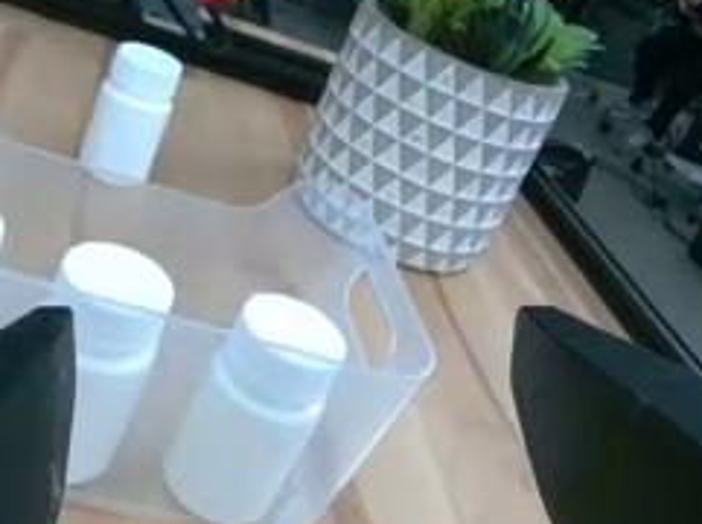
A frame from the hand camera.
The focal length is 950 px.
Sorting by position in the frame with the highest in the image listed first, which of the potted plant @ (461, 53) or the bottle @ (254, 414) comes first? The potted plant.
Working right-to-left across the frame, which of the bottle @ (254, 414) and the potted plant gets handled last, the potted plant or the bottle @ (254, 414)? The bottle.
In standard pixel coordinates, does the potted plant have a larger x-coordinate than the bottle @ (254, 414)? Yes.
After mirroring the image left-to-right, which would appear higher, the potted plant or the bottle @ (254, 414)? The potted plant.
